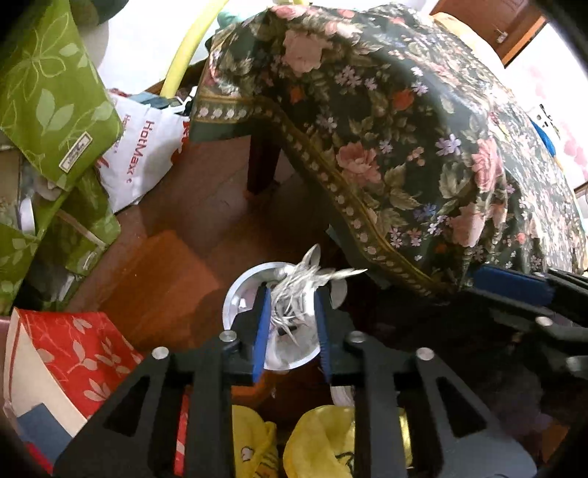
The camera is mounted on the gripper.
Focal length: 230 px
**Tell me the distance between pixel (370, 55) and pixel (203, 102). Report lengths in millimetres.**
198mm.

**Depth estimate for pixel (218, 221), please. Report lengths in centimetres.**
56.4cm.

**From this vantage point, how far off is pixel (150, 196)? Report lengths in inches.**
21.1in.

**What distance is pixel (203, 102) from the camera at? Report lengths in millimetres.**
226mm.

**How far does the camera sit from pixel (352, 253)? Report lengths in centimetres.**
27.7cm.

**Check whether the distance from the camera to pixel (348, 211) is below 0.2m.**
No.

